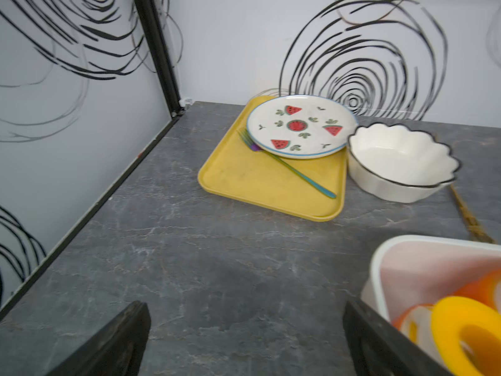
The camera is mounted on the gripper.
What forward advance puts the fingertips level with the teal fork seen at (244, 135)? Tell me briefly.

35cm forward.

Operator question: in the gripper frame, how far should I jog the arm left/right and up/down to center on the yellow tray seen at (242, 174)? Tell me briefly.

Move 1cm left and 5cm down.

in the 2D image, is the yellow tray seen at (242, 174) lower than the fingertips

No.

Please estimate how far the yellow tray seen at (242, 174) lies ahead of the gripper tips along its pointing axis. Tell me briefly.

26cm forward.

